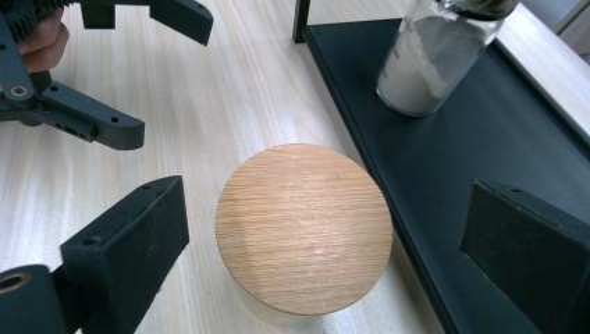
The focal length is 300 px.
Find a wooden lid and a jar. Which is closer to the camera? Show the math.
Wooden lid: pixel (306, 228), depth: about 19.8 cm
Jar: pixel (450, 28), depth: about 27.5 cm
Depths: 19.8 < 27.5
Answer: wooden lid
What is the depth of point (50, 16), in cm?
24.6
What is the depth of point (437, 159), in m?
0.33
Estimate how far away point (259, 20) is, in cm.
43.3
